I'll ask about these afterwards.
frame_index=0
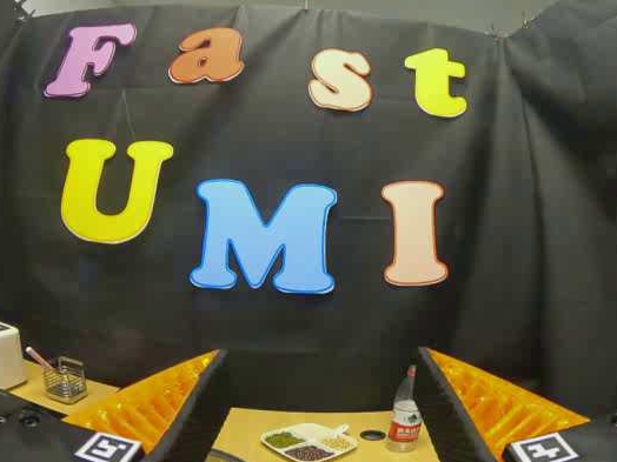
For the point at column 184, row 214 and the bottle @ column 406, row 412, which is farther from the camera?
the point at column 184, row 214
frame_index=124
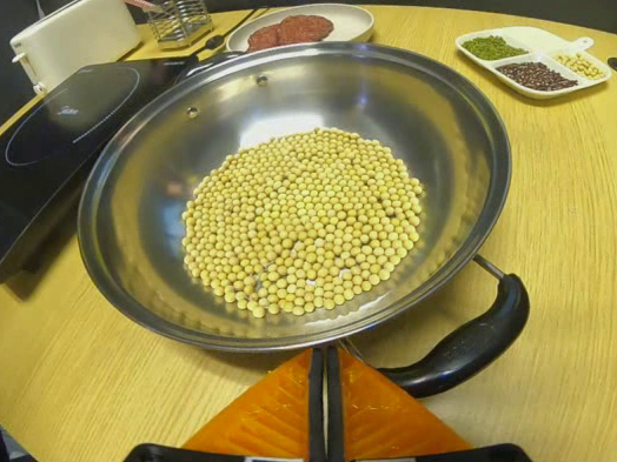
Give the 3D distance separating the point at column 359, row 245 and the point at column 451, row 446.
approx. 6.4 inches
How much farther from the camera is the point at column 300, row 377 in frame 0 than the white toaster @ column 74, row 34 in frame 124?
17.4 inches
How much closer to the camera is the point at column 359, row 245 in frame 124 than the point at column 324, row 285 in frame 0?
27.9 inches
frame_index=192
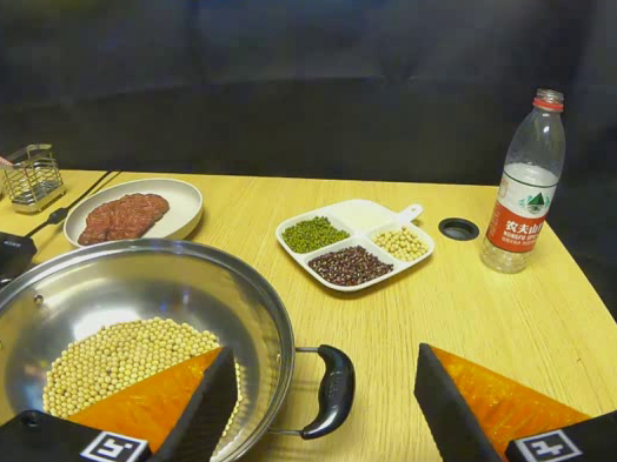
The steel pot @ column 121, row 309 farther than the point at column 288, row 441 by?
approx. 3.3 inches
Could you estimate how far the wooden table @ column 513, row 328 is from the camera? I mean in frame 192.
approx. 12.9 inches
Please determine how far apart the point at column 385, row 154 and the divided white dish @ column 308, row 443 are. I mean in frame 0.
approx. 32.8 inches
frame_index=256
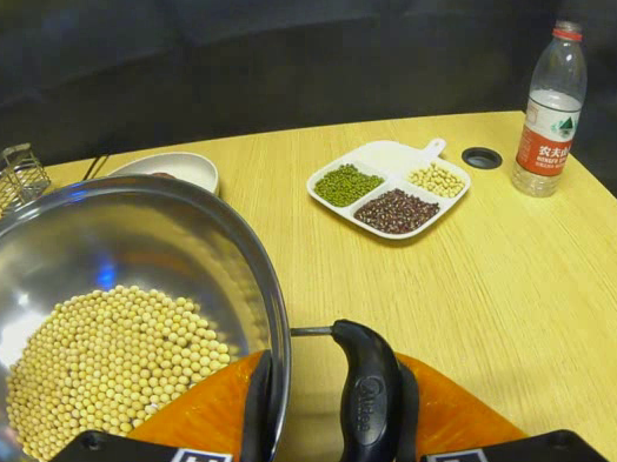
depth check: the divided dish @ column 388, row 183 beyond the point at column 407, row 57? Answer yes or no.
no
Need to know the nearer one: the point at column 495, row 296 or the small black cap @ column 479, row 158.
the point at column 495, row 296
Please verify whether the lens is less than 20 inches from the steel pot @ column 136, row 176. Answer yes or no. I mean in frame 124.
yes
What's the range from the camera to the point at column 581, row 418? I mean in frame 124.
approx. 5.7 inches
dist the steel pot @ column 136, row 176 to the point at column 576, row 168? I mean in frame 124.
approx. 13.9 inches
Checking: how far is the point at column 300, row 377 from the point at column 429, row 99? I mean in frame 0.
approx. 37.7 inches
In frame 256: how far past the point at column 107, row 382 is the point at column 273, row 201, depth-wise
approx. 11.0 inches
